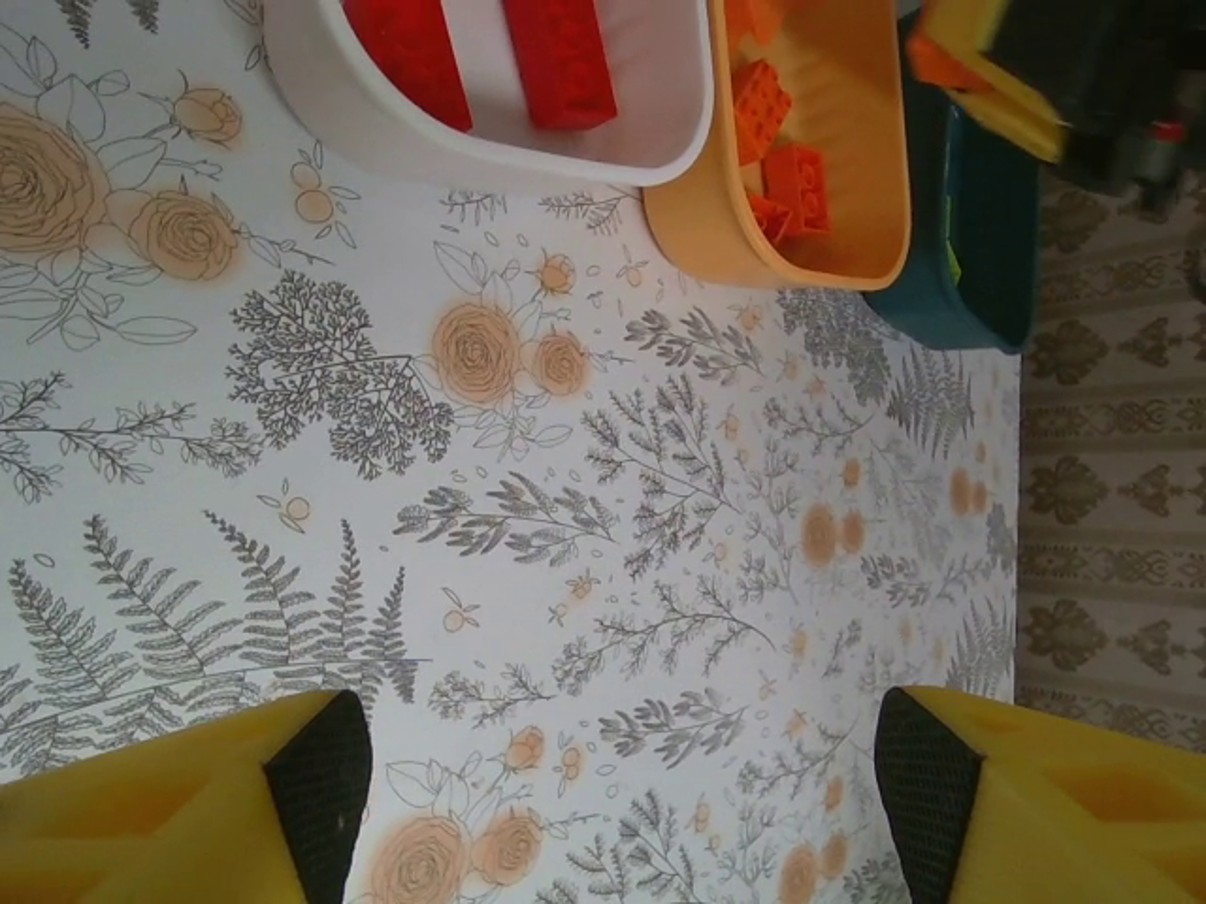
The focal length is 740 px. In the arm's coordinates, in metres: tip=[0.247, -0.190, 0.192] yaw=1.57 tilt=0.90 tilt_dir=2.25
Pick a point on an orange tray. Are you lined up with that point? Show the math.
Orange tray: pixel (835, 57)
Where the gripper would land if lowered straight down: (210, 600)
Offset right in the picture ≈ 0.313 m
Offset up in the picture ≈ 0.283 m
Picture right, in the arm's axes = (cos(yaw), sin(yaw)) = (cos(1.57), sin(1.57)) = (0.001, 1.000)
Picture up, in the arm's axes = (-sin(yaw), cos(yaw)) = (-1.000, 0.001)
Move = offset right * picture right + offset up * picture up = 0.313 * (0.001, 1.000) + 0.283 * (-1.000, 0.001) = (-0.283, 0.313) m
New position = tip + move = (0.247, -0.190) + (-0.283, 0.313) = (-0.036, 0.123) m
Distance to move = sqrt((-0.283)^2 + 0.313^2) = 0.422 m
Lined up (within 0.02 m)? 0.422 >= 0.02, so no
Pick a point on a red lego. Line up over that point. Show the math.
Red lego: pixel (554, 32)
Where the gripper would land if lowered straight down: (210, 600)
Offset right in the picture ≈ 0.113 m
Offset up in the picture ≈ 0.215 m
Picture right, in the arm's axes = (cos(yaw), sin(yaw)) = (cos(1.57), sin(1.57)) = (0.001, 1.000)
Picture up, in the arm's axes = (-sin(yaw), cos(yaw)) = (-1.000, 0.001)
Move = offset right * picture right + offset up * picture up = 0.113 * (0.001, 1.000) + 0.215 * (-1.000, 0.001) = (-0.215, 0.113) m
New position = tip + move = (0.247, -0.190) + (-0.215, 0.113) = (0.032, -0.077) m
Distance to move = sqrt((-0.215)^2 + 0.113^2) = 0.243 m
Already lined up (within 0.02 m)? 0.243 >= 0.02, so no
